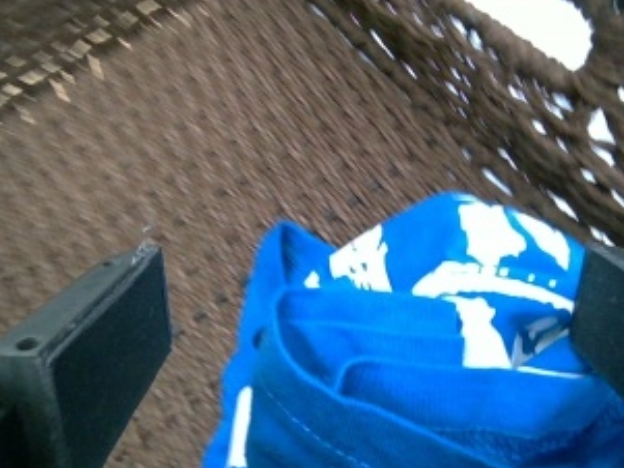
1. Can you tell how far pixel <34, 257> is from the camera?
Approximately 8.8 in
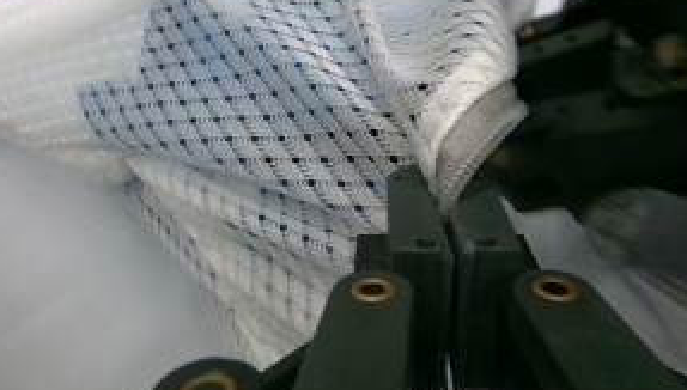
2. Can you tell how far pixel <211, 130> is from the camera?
Approximately 6.5 in
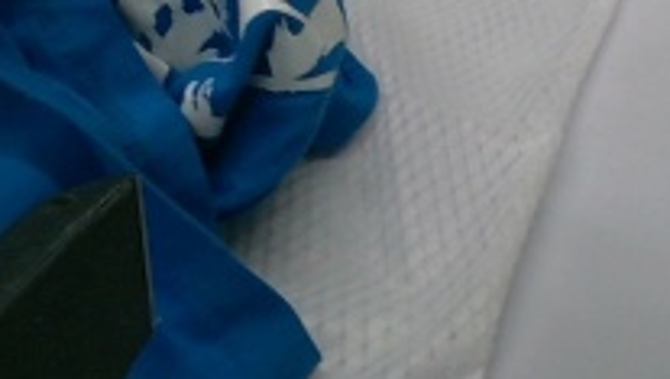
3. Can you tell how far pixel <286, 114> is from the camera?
Approximately 7.5 in
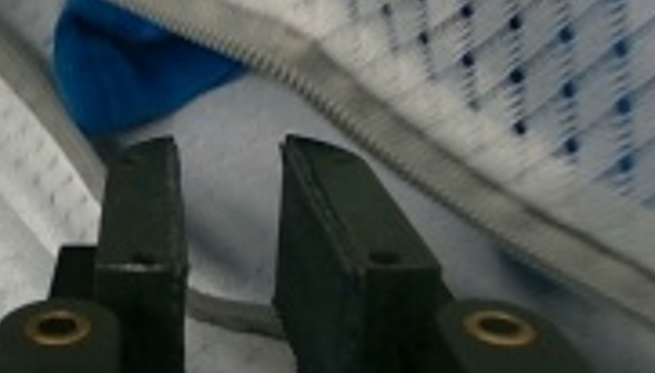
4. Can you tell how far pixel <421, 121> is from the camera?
Approximately 4.3 in
